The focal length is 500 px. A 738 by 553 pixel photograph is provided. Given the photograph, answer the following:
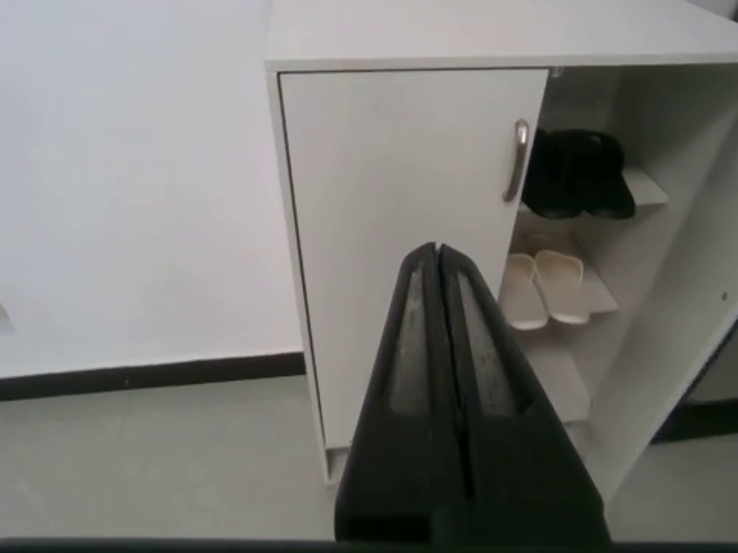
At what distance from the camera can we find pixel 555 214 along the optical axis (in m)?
0.605

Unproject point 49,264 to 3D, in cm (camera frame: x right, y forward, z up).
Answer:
(-53.2, 86.4, 1.9)

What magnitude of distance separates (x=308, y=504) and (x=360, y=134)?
2.361 feet

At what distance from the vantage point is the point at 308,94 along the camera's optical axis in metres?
0.426

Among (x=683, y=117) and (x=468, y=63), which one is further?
(x=683, y=117)

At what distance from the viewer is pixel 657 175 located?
2.199 ft

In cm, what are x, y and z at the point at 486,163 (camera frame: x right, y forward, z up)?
(11.8, 49.9, 11.3)

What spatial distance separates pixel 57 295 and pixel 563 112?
0.913 m

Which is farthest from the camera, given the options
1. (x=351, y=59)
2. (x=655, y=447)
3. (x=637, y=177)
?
(x=655, y=447)

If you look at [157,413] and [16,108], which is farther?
[157,413]

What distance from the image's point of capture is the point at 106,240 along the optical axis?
2.767 feet

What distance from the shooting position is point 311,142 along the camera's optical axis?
1.490 ft

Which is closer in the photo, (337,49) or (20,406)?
(337,49)

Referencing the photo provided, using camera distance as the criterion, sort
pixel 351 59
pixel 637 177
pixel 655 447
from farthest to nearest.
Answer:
pixel 655 447, pixel 637 177, pixel 351 59

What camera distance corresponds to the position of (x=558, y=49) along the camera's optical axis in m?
0.443

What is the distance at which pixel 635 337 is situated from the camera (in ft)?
2.439

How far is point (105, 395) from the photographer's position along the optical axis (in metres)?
1.070

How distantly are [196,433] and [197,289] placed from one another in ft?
0.992

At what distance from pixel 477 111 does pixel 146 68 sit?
1.530 ft

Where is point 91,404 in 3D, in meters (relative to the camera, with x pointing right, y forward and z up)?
(-0.568, 1.054, -0.264)

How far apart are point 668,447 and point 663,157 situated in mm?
651

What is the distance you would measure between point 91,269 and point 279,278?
12.33 inches

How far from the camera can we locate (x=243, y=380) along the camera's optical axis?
1091 millimetres
